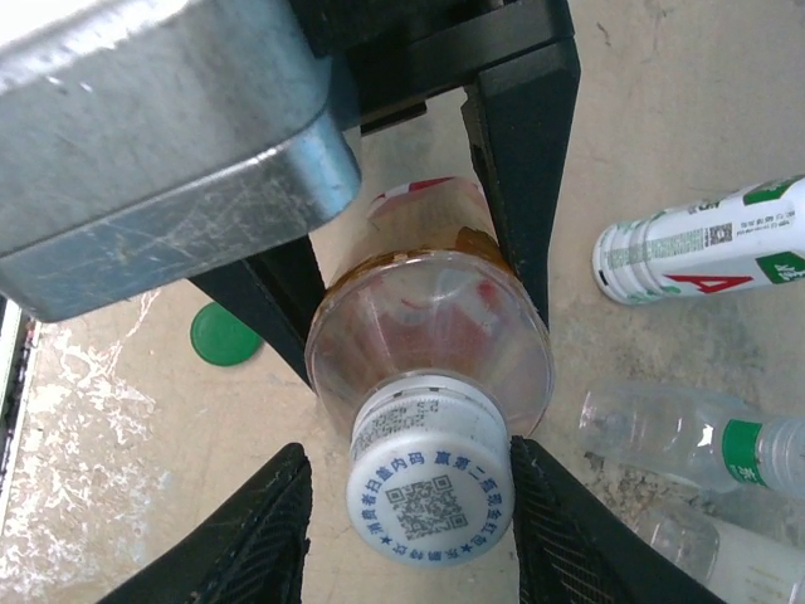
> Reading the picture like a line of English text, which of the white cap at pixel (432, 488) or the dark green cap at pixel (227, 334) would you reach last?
the white cap
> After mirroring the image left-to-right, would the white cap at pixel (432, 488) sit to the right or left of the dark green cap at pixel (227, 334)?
left
